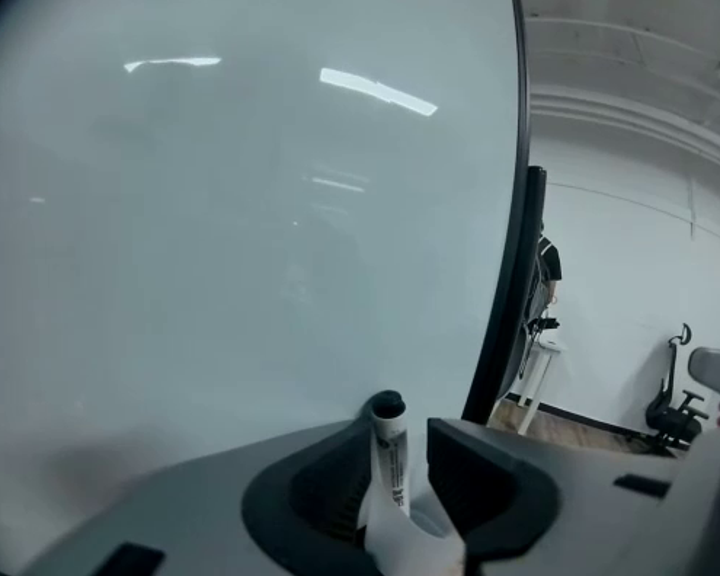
Estimate the camera's range to point <441, 346>. (in millimetres) Tell me briefly.
About 125 millimetres.
please estimate depth for point <597, 239>
(in millimetres) Tell me briefly.
I'd say 1328 millimetres.
Estimate the camera's range to point <573, 300>. (in millimetres) Tell me briefly.
Maybe 1456 millimetres.
Quick one: depth of point <531, 150> in millimetres? Tell me briefly.
Its depth is about 1767 millimetres.
Is point <454, 275> in front of point <489, 298>, as seen from the camera? Answer yes or no.
Yes
Point <486, 227> is how far from the camera in millimetres? Tell me briefly.
Around 131 millimetres.
